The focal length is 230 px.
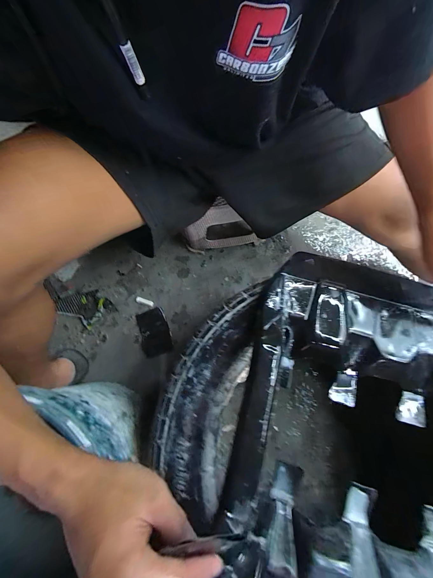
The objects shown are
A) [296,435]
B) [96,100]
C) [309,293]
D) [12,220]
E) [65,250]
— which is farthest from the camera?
[296,435]

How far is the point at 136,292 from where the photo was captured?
61.6 cm

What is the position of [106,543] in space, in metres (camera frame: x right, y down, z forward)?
(-0.083, 0.192, 0.178)

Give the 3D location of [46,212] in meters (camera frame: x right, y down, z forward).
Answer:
(-0.207, -0.093, 0.285)

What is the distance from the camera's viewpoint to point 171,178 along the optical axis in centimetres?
34.8

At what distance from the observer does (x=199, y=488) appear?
33.2 centimetres

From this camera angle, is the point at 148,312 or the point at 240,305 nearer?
the point at 240,305

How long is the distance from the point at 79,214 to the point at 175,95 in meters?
0.192

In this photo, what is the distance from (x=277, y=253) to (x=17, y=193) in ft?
1.816

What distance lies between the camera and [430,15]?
0.630ft

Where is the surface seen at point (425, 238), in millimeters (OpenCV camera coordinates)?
(292, -70, 328)

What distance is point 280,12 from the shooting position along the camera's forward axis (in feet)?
0.541

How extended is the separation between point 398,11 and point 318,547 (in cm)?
53.6

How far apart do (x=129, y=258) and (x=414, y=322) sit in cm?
62.8

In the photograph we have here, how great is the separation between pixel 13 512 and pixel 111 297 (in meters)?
0.419

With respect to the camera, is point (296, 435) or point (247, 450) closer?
point (247, 450)

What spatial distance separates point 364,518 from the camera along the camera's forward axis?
312 millimetres

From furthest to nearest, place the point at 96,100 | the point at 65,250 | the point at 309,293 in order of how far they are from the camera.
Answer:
the point at 309,293
the point at 65,250
the point at 96,100

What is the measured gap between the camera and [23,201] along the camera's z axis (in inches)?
10.31

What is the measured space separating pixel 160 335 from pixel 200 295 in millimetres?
144

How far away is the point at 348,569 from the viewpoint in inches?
10.69

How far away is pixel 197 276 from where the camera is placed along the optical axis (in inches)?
25.15

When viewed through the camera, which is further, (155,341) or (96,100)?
(155,341)
